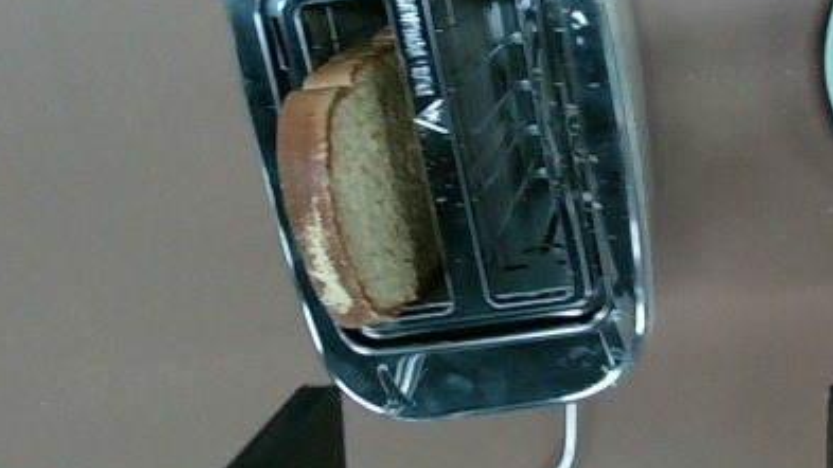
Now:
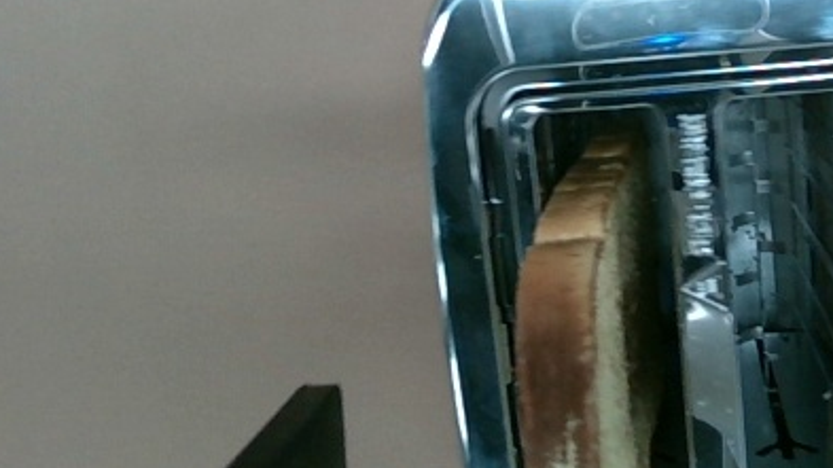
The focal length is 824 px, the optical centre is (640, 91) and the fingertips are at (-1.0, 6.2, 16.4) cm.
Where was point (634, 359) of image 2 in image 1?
[400, 178]
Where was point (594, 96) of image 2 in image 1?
out of view
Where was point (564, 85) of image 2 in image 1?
out of view
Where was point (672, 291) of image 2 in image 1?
[410, 122]
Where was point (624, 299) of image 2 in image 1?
[384, 133]
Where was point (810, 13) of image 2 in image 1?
out of view
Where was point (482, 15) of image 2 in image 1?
out of view
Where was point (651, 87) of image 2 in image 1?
out of view
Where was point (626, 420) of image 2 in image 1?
[393, 217]
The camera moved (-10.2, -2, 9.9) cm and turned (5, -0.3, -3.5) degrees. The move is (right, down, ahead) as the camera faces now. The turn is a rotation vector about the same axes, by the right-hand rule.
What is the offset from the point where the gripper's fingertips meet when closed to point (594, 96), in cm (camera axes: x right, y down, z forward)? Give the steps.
In image 1: out of view, so can't triangulate
Depth by eye ≈ 22.2 cm
Right of the camera = (x - centre x) * depth / focal length = (594 - 640) * 22.2 / 824 = -1.2 cm
Down from the camera = (y - centre y) * depth / focal length = (96 - 91) * 22.2 / 824 = 0.1 cm
From the fingertips = (right, down, depth) - fingertips = (-1.2, 0.1, 22.2) - (-1.0, 6.2, 16.4) = (-0.2, -6.1, 5.8) cm
If I closed now, would that point be between the fingertips? no
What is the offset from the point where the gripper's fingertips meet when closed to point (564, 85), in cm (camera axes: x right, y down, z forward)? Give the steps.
In image 1: out of view, so can't triangulate
Depth by eye ≈ 22.2 cm
Right of the camera = (x - centre x) * depth / focal length = (564 - 640) * 22.2 / 824 = -2.0 cm
Down from the camera = (y - centre y) * depth / focal length = (85 - 91) * 22.2 / 824 = -0.2 cm
From the fingertips = (right, down, depth) - fingertips = (-2.0, -0.2, 22.2) - (-1.0, 6.2, 16.4) = (-1.0, -6.4, 5.8) cm
If I closed now, would that point be between the fingertips? no
